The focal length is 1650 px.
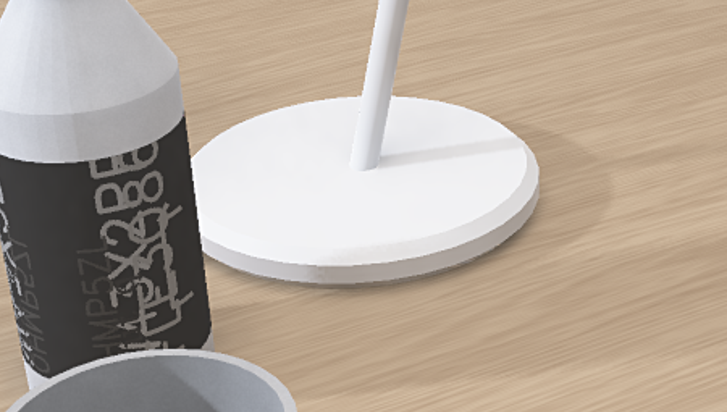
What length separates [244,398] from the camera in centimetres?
43.3

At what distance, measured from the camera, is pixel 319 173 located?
0.701 m

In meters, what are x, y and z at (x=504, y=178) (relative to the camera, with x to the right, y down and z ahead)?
(0.059, -0.011, 0.686)

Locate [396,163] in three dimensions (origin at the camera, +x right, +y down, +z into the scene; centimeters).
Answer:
(1.4, -1.8, 70.4)

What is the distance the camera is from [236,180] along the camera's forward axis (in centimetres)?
70.0

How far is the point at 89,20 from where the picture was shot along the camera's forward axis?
0.529m

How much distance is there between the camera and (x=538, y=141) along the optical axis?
75.7cm

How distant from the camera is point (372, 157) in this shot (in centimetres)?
69.8

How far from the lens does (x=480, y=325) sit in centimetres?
61.9

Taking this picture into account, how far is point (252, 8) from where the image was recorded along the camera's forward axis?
36.64 inches

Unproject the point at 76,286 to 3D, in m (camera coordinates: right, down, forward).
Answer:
(-0.095, 0.027, 0.554)

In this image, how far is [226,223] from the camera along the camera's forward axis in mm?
666
